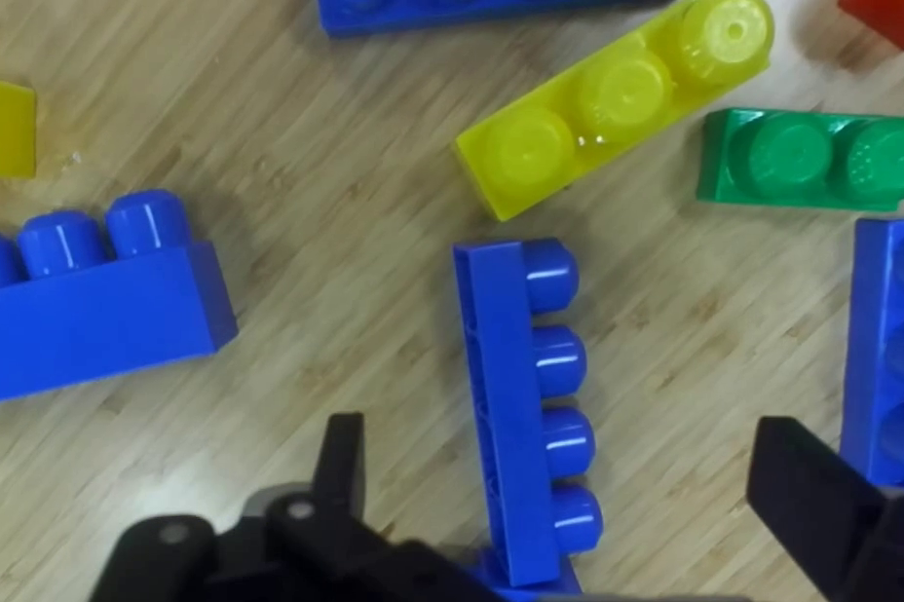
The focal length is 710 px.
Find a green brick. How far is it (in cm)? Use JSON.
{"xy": [786, 159], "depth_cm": 21.7}
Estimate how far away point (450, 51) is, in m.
0.246
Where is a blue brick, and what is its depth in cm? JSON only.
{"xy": [513, 276], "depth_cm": 23.1}
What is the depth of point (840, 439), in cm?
27.6
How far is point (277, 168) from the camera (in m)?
0.256
